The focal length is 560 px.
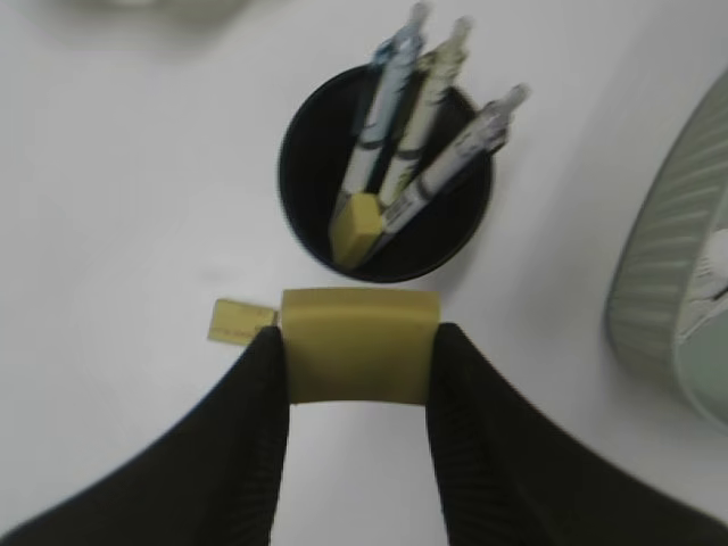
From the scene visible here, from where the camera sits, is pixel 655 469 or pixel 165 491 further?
pixel 655 469

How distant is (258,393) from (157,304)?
23.2 centimetres

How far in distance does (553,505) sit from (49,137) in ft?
1.058

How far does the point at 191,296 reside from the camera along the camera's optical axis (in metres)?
0.302

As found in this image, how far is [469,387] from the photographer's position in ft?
0.298

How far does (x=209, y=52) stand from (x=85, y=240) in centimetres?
12.2

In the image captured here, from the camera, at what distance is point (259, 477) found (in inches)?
3.50

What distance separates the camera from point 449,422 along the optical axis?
0.098 meters

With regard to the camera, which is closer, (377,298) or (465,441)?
(465,441)

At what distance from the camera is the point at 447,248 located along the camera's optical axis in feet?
0.719

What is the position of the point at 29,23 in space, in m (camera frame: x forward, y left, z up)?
(0.306, 0.184, 0.125)

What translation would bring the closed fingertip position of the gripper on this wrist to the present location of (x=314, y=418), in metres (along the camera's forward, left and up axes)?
(0.179, 0.027, -0.064)

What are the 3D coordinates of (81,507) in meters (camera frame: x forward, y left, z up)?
(0.062, 0.031, -0.028)

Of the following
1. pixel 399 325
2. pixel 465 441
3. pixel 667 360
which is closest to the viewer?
pixel 465 441

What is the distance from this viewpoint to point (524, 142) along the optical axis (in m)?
0.307

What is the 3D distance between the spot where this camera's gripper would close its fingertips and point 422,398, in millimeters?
15

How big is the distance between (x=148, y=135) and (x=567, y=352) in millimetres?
255

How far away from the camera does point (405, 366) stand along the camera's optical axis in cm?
11.3

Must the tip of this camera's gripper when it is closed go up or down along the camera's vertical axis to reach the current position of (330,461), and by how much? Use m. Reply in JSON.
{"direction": "down", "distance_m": 0.086}

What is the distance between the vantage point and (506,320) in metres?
0.303

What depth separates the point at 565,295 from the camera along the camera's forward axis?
0.998 ft

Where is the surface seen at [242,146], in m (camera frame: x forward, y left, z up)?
(0.305, 0.067, 0.058)

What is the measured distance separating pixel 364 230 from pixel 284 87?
0.109m

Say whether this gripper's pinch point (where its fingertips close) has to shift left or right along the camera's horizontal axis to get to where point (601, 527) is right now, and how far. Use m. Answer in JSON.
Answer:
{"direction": "right", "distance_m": 0.025}

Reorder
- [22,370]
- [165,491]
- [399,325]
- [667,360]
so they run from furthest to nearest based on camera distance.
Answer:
[22,370] → [667,360] → [399,325] → [165,491]

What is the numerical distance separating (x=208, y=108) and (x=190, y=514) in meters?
0.276

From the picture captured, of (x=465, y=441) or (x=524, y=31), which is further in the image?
(x=524, y=31)
